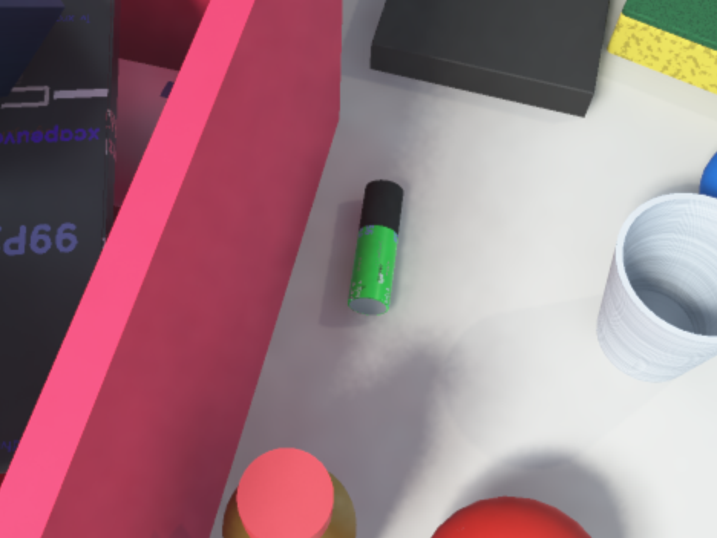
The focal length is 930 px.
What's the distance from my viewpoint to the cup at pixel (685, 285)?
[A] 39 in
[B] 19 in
[B]
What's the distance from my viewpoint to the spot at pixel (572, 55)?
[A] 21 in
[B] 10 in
[A]
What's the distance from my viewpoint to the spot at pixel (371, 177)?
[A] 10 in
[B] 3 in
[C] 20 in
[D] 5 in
[C]
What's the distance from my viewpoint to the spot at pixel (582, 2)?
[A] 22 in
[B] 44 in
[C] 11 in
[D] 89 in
[A]
